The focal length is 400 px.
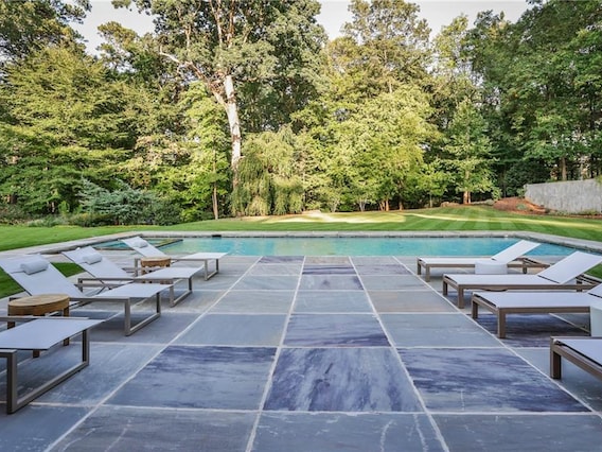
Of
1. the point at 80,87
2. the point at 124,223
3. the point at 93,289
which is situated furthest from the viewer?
the point at 80,87

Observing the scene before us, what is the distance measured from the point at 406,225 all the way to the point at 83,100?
18.5 m

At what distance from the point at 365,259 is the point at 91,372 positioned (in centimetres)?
627

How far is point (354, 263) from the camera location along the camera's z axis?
8.13 meters

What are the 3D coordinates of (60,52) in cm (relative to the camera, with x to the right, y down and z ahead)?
(-1268, -917, 2162)

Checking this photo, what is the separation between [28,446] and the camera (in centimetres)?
222

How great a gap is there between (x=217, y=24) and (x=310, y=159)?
895 cm

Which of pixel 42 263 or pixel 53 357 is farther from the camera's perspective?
pixel 42 263

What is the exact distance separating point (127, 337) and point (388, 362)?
2502mm

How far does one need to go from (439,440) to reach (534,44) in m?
28.5

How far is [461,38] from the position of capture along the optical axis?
1193 inches

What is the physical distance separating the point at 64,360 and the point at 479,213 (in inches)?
793

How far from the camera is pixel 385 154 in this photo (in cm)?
2544

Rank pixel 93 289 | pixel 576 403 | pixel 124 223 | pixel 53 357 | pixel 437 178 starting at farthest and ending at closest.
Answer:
pixel 437 178
pixel 124 223
pixel 93 289
pixel 53 357
pixel 576 403

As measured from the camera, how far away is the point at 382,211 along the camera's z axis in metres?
25.7

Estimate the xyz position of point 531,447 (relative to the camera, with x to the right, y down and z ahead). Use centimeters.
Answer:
(123, 118, 210)

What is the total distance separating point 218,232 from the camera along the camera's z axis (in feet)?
45.4

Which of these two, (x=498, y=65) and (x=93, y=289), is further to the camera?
(x=498, y=65)

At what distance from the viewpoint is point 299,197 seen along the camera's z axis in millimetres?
20542

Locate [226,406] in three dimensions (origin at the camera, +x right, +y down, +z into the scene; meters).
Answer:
(-0.48, 1.17, 2.62)

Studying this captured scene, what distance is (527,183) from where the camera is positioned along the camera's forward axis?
27233 millimetres

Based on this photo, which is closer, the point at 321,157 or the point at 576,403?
the point at 576,403

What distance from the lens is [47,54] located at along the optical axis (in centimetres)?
2192
